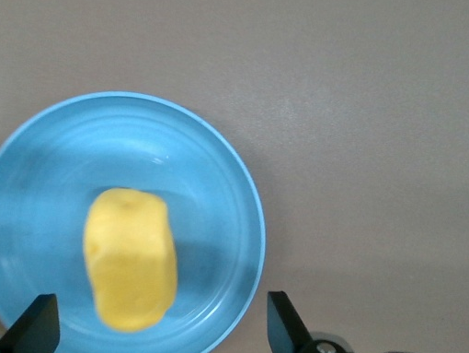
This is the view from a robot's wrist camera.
(1) To drag the potato at pixel x=130, y=258 toward the middle of the image, which side of it do you hold, left or right?
Solution: Right
(2) If the camera had to face away from the plate at pixel x=28, y=228, which way would it rotate, left or right?
Solution: Right
